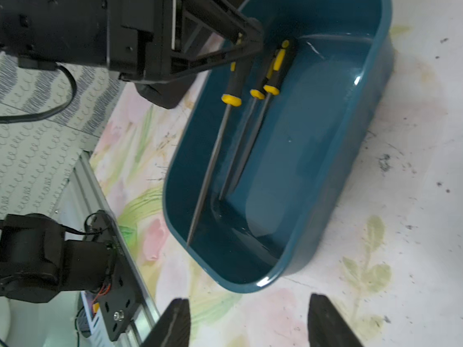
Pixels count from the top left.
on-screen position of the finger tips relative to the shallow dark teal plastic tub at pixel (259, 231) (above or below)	below
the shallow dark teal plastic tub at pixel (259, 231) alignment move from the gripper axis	12 millimetres right; 100 millimetres down
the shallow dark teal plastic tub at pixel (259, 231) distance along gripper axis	152 millimetres
